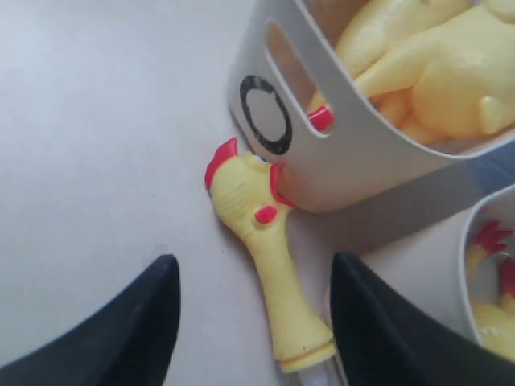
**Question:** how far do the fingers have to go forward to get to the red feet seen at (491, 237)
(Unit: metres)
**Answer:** Looks like 0.220 metres.

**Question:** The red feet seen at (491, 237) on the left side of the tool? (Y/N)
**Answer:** N

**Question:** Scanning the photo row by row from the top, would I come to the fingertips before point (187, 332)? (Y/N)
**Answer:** Y.

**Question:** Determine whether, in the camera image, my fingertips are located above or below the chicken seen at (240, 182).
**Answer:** The fingertips appear below the chicken seen at (240, 182) in the camera image.

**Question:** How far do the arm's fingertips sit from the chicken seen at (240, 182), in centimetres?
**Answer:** About 15.7 centimetres.

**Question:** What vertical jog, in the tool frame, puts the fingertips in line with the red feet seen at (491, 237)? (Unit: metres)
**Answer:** The gripper should go 0.109 metres down.

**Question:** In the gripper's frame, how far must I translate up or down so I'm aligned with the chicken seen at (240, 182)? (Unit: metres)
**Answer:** It's 0.028 metres down in the gripper's frame.

